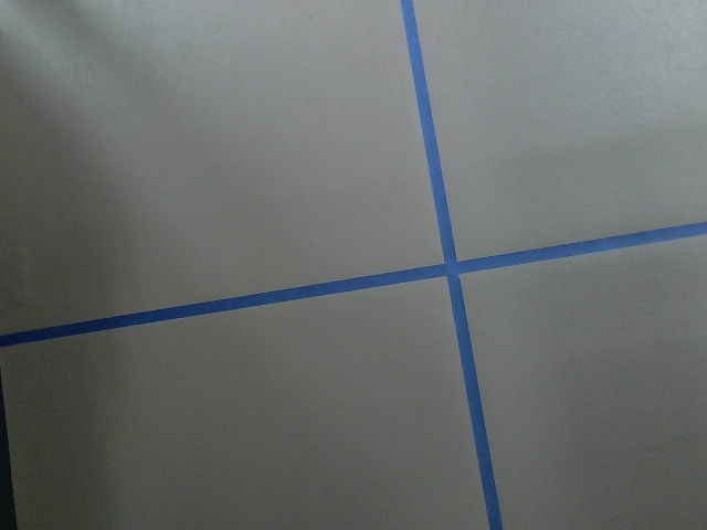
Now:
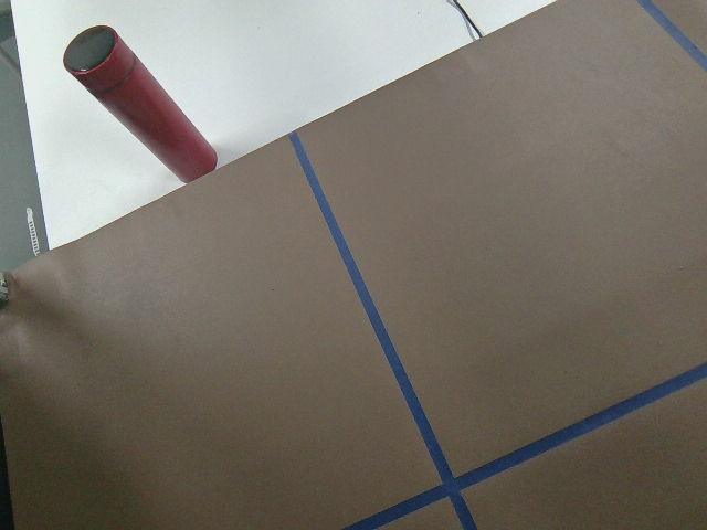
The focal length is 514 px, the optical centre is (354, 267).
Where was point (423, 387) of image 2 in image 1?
[452, 166]
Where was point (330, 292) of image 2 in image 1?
[377, 36]
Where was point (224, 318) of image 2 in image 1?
[247, 34]
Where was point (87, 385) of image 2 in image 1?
[75, 71]
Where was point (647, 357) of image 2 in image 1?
[689, 195]
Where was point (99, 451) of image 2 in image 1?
[84, 146]
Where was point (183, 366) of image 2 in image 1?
[191, 77]
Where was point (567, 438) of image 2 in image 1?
[580, 251]
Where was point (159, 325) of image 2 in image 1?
[168, 22]
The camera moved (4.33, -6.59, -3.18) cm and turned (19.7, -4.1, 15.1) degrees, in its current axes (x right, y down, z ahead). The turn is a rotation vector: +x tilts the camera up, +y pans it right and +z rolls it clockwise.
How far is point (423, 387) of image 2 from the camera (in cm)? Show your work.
In image 1: (452, 166)
Lens distortion: small
Corrected for the turn = (452, 166) rotated by (-19.7, 4.1, -15.1) degrees = (482, 315)
Shift in y = 315 - 387 = -72 px
Pixels from centre = 315 - 267 = 48 px
Depth = (focal length · move down - pixels from centre · move ahead) / shift = (514 · (-6.59) - 48 · (-3.18)) / (-72) = (-3387.26 - (-152.64)) / (-72) = -3234.62 / (-72) = 44.9 cm
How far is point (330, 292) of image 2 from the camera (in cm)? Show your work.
In image 1: (377, 36)
Lens distortion: small
Corrected for the turn = (377, 36) rotated by (-19.7, 4.1, -15.1) degrees = (376, 222)
Shift in y = 222 - 292 = -70 px
Pixels from centre = 222 - 267 = -45 px
Depth = (focal length · move down - pixels from centre · move ahead) / shift = (514 · (-6.59) - (-45) · (-3.18)) / (-70) = (-3387.26 - 143.1) / (-70) = -3530.36 / (-70) = 50.4 cm
